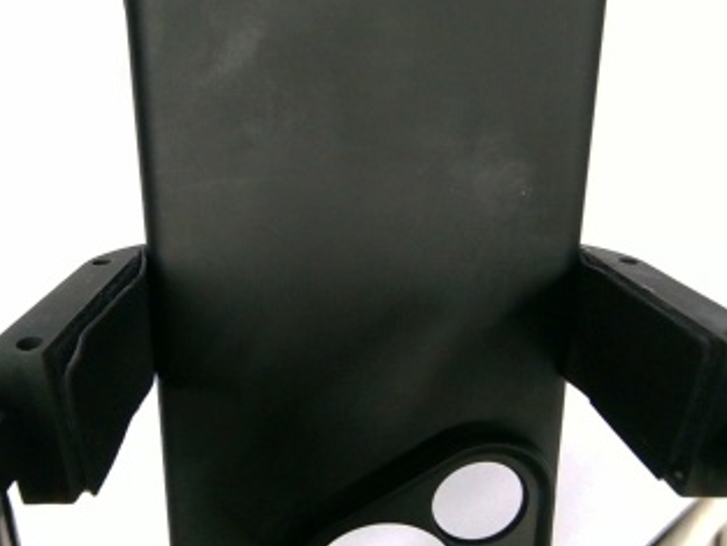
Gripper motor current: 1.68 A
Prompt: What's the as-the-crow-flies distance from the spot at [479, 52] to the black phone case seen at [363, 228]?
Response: 3.2 centimeters

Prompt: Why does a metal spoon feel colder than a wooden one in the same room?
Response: Metal conducts heat away from your hand faster than wood does.

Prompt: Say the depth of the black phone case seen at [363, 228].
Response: 8.1 centimeters

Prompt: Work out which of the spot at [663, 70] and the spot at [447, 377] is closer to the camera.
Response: The spot at [447, 377]

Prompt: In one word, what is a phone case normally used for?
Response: Protection

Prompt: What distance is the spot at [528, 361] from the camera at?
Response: 9.1 centimeters

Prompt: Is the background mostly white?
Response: Yes, mostly white.

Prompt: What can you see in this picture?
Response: Two black gripper fingers are holding a flat, dark case with rounded openings near one end, against a bright white background.

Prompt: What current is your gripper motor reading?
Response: 1.68 A

